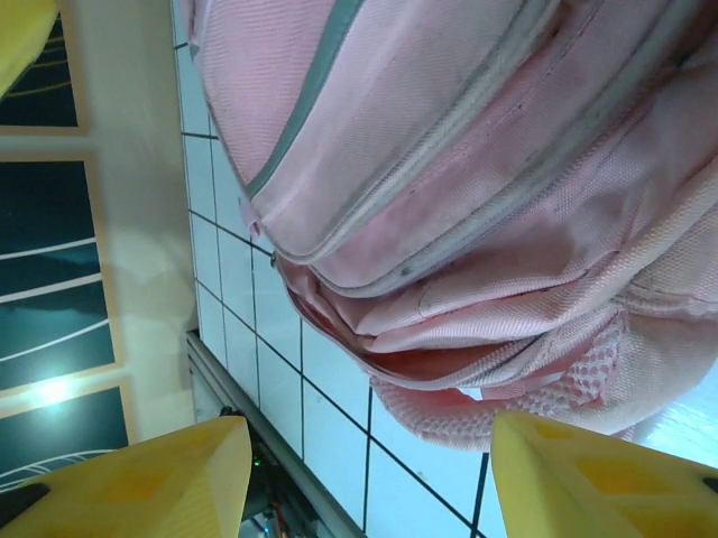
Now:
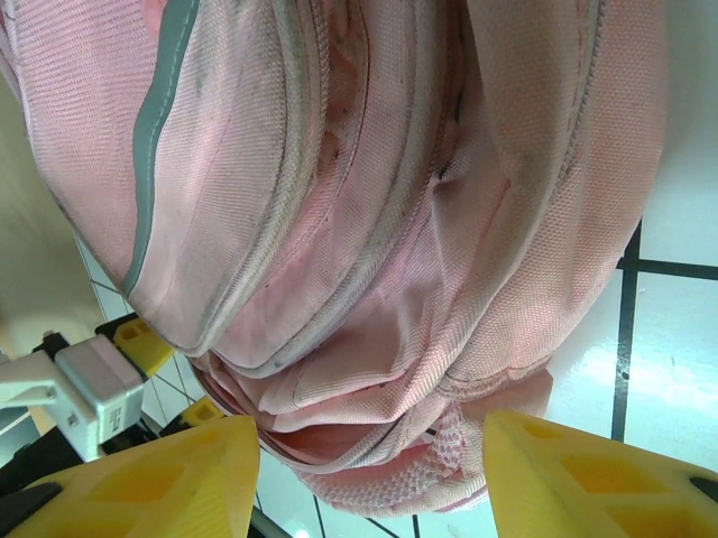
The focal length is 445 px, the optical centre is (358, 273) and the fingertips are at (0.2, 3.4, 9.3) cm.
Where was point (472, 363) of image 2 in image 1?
[664, 269]
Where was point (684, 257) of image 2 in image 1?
out of view
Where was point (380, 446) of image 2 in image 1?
[512, 362]
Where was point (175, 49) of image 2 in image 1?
out of view
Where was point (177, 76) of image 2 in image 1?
out of view
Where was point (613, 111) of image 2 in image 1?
out of view
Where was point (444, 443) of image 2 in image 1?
[589, 364]
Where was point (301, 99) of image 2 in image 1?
out of view
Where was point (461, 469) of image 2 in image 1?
[602, 397]
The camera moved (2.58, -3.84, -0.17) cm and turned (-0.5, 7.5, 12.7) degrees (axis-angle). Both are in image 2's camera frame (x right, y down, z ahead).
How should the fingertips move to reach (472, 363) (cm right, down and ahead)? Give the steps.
Match in image 1: (664, 269)
Lens distortion: small
With the camera's turn undone = (664, 269) rotated by (0.5, -7.5, -12.7) degrees = (578, 209)
Shift in y = 209 - 363 = -154 px
Pixels from centre = 209 - 273 = -64 px
Depth = (focal length * move down - pixels from centre * move ahead) / shift = (445 * (-3.84) - (-64) * (-0.17)) / (-154) = (-1708.8 - 10.88) / (-154) = -1719.68 / (-154) = 11.2 cm
Right of the camera = (x - centre x) * depth / focal length = (472 - 358) * 11.2 / 445 = 2.9 cm
Down from the camera = (y - centre y) * depth / focal length = (363 - 273) * 11.2 / 445 = 2.3 cm
Offset = (right, down, depth) - fingertips = (2.9, 2.3, 11.2) - (0.2, 3.4, 9.3) = (2.7, -1.1, 1.9) cm
Would closing now pinch that exact spot? no
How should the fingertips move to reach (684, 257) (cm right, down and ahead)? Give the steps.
Match in image 1: out of view, so can't triangulate
Depth by eye: about 12.4 cm
Right of the camera = (x - centre x) * depth / focal length = (684 - 358) * 12.4 / 445 = 9.1 cm
Down from the camera = (y - centre y) * depth / focal length = (257 - 273) * 12.4 / 445 = -0.4 cm
Offset = (right, down, depth) - fingertips = (9.1, -0.4, 12.4) - (0.2, 3.4, 9.3) = (8.9, -3.8, 3.1) cm
Would closing now pinch that exact spot? no
